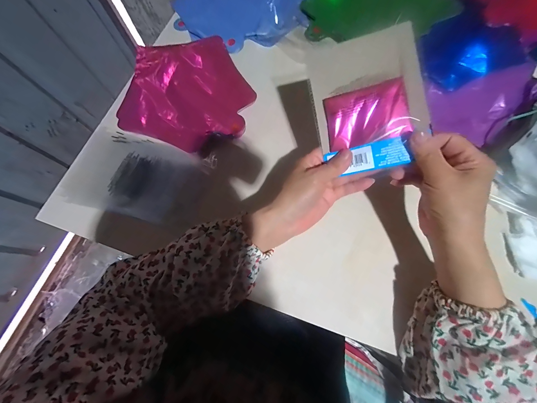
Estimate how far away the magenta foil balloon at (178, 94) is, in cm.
41.3
